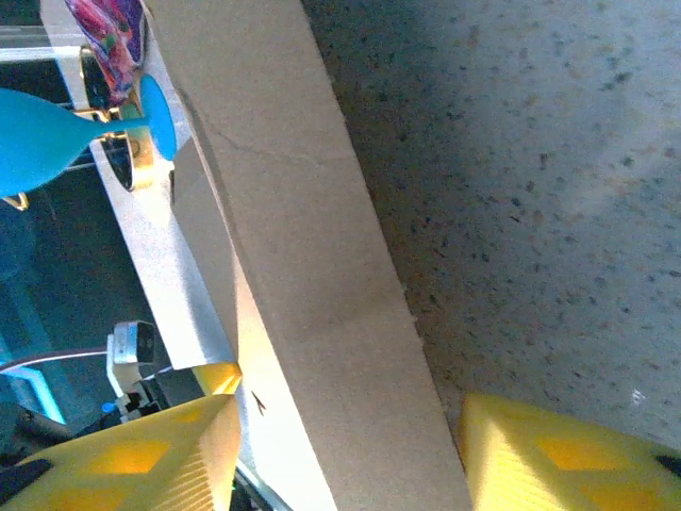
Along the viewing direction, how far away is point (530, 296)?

5.5 inches

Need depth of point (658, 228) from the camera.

4.1 inches

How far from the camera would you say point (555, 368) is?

5.6 inches

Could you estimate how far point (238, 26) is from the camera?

3.5 inches

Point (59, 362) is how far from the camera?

29.5 inches

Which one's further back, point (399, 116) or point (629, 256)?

point (399, 116)

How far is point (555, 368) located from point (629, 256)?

1.9 inches

